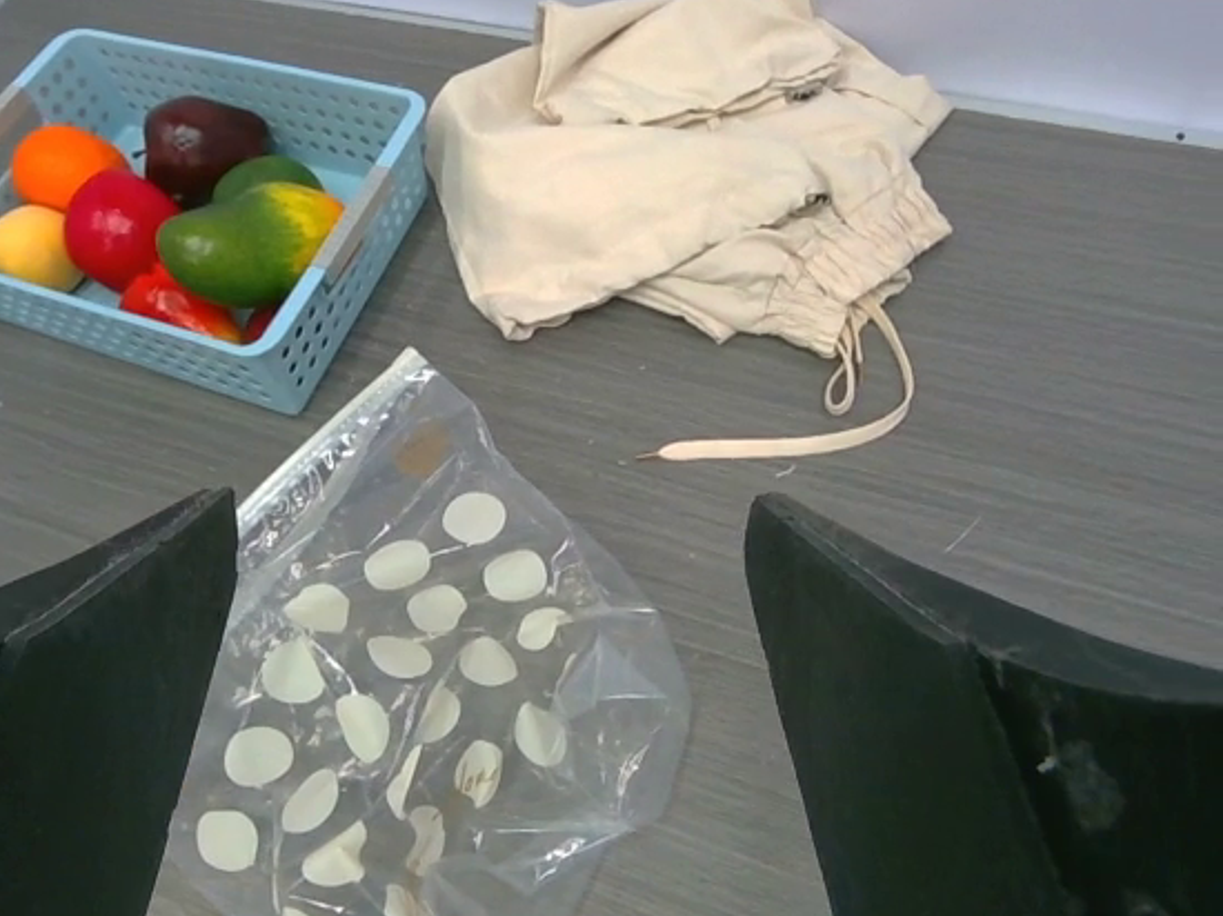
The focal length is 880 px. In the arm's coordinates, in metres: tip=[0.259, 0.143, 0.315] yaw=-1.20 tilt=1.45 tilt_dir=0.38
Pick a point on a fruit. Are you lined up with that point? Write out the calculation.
Fruit: pixel (241, 250)
Spot straight below the gripper: (568, 783)
Offset right in the picture ≈ -0.162 m
Offset up in the picture ≈ 0.262 m
Picture right, in the arm's axes = (cos(yaw), sin(yaw)) = (cos(-1.20), sin(-1.20)) = (0.362, -0.932)
Picture up, in the arm's axes = (-sin(yaw), cos(yaw)) = (0.932, 0.362)
Move = offset right × picture right + offset up × picture up = -0.162 × (0.362, -0.932) + 0.262 × (0.932, 0.362) = (0.186, 0.246) m
Goal = tip + move = (0.259, 0.143) + (0.186, 0.246) = (0.445, 0.389) m
Distance to move = √(0.186² + 0.246²) = 0.308 m
Lined up (within 0.02 m)? 0.308 ≥ 0.02, so no
